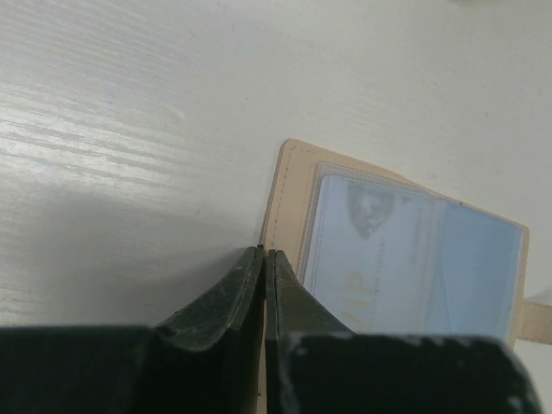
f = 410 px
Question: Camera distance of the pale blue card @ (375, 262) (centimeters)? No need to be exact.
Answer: About 18 cm.

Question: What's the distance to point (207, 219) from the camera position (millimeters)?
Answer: It's roughly 146 mm from the lens.

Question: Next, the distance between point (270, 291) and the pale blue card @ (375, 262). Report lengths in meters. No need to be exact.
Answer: roughly 0.09 m

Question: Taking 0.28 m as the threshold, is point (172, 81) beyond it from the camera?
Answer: No.

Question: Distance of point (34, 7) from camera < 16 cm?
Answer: Yes.

